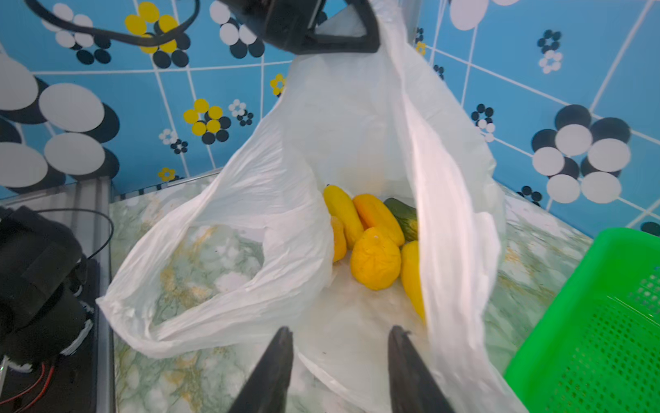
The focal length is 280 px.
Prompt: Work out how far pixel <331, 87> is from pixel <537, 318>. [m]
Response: Approximately 0.395 metres.

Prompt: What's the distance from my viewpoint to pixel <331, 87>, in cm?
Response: I'd say 22.8 centimetres.

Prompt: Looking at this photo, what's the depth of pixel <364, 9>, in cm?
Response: Its depth is about 17.8 centimetres.

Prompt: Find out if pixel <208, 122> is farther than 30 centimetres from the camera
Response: yes

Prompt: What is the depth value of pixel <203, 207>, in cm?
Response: About 19.9 centimetres.

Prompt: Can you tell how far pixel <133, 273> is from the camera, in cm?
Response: Pixel <133, 273> sits about 18.3 centimetres away.

